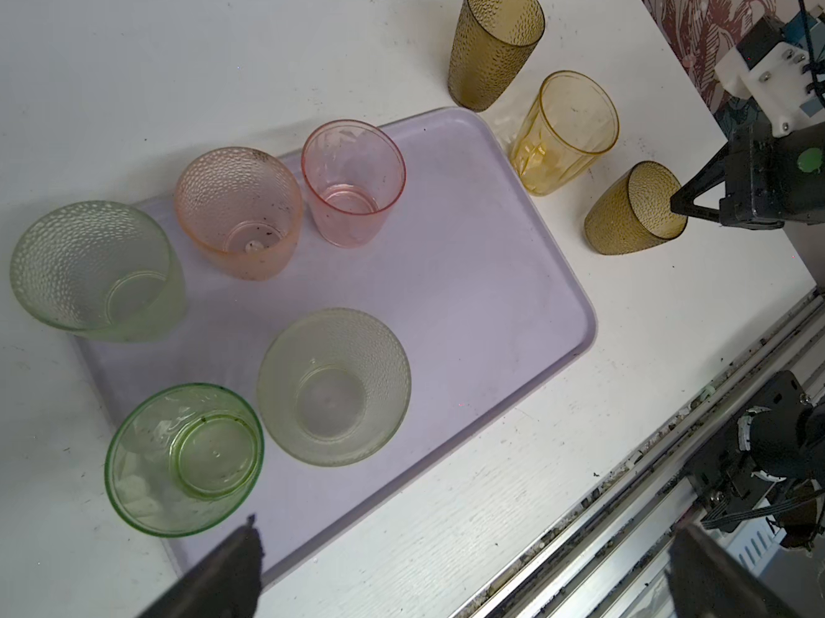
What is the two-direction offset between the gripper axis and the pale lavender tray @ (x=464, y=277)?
right: 4 mm, down: 67 mm

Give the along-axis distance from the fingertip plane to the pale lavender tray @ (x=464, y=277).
302 mm

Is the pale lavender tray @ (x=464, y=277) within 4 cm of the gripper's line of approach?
no

